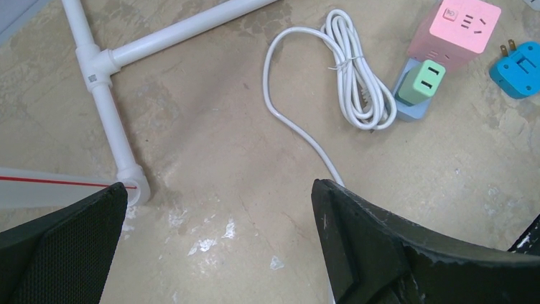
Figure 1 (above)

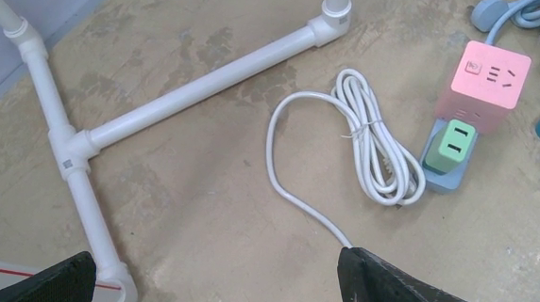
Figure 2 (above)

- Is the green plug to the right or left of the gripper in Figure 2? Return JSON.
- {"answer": "right"}
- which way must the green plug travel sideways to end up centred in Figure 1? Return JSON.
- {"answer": "left"}
